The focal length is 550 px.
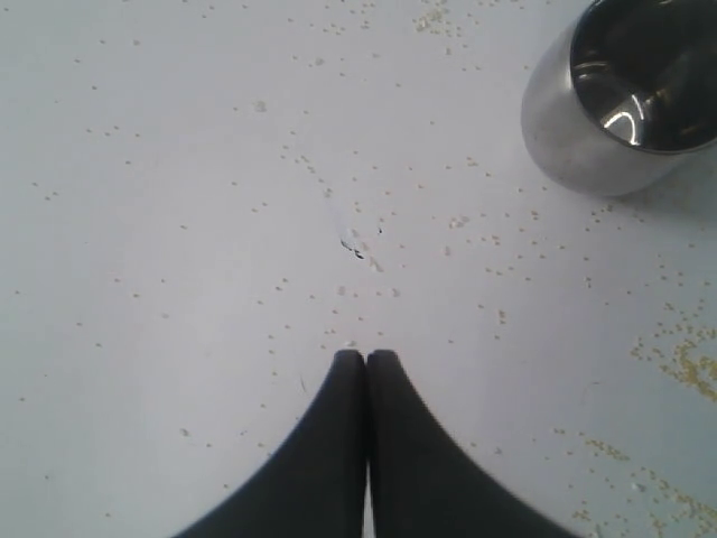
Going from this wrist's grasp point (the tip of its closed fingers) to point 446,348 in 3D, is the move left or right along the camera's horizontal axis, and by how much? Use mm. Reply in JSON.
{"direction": "right", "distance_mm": 41}

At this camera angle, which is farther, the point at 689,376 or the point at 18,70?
the point at 18,70

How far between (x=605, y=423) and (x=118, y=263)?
9.66 inches

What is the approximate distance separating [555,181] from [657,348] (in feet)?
0.303

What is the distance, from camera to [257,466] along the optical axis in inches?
10.29

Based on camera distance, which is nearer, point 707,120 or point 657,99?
point 707,120

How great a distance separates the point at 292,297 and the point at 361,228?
4.8 cm

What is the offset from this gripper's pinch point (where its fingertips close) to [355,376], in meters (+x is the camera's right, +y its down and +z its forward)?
(-0.002, -0.008, -0.018)

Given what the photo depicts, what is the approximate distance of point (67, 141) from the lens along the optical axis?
0.940 feet

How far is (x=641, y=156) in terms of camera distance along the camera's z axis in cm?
19.9

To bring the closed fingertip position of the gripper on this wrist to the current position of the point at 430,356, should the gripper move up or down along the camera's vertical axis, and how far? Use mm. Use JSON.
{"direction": "down", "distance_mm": 22}

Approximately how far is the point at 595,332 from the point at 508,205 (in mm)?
72

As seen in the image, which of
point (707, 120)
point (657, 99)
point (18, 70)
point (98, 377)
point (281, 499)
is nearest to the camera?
point (281, 499)

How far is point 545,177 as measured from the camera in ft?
0.896

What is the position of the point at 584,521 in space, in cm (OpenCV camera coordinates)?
(10.3, 12.5, 25.2)

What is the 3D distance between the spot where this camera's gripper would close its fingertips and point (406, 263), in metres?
0.154

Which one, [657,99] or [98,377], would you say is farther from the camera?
[98,377]

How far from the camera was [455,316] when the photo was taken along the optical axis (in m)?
0.266

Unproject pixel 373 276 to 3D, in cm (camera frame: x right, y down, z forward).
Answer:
(0.8, 1.6, 27.0)

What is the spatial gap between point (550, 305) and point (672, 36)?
4.88 inches

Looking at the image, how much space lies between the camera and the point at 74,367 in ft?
0.889

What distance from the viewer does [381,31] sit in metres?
0.287

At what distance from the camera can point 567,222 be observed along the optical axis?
27.0 cm

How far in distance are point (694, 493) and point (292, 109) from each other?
10.31 inches

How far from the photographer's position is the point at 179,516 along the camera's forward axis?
260mm

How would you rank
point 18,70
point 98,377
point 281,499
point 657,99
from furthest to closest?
point 18,70 → point 98,377 → point 657,99 → point 281,499

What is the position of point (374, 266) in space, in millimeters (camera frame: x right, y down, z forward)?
(9, 11, 271)
